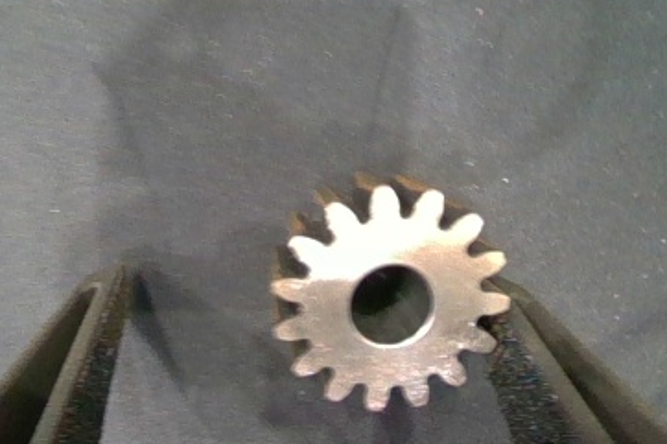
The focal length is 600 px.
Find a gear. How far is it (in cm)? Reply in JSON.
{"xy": [384, 306], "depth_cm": 12.0}
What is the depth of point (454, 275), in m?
0.106
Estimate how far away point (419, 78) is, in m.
0.118
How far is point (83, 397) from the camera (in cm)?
9.2
